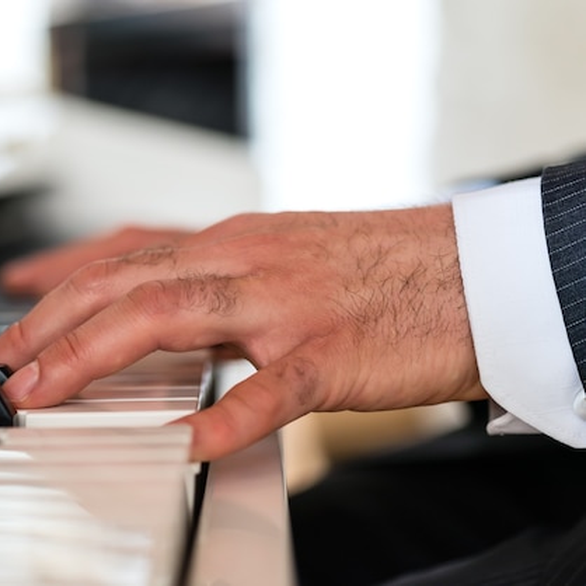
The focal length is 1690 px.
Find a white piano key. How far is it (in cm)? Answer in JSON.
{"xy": [107, 414], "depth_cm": 46.5}
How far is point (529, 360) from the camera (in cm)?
52.2
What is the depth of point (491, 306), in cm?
52.2
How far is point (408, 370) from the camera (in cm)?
50.4
